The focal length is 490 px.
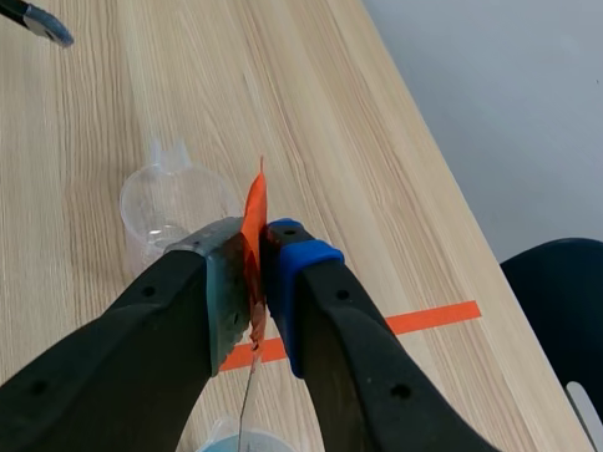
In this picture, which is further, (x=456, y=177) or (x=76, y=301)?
(x=456, y=177)

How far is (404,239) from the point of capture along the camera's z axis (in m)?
0.572

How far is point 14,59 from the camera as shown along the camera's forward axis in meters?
0.520

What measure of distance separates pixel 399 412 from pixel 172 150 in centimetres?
49.5

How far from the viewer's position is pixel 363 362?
0.072 metres

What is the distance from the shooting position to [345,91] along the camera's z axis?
0.675 metres

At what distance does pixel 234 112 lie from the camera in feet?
1.925

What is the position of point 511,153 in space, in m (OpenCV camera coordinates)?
(0.449, -0.155, 1.035)

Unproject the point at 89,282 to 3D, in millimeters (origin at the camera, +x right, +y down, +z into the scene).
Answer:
(-185, 49, 425)

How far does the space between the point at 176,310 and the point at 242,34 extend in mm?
644

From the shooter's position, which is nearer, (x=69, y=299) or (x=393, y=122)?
(x=69, y=299)

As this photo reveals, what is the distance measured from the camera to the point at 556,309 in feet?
2.007

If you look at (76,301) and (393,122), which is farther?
(393,122)

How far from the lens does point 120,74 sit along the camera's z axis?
0.558 meters

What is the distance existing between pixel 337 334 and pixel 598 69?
3.185 ft

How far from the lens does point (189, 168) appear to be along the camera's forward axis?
16.47 inches

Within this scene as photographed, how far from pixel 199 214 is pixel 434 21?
2.078ft

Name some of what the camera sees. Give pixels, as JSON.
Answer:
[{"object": "plastic cup", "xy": [246, 428]}]
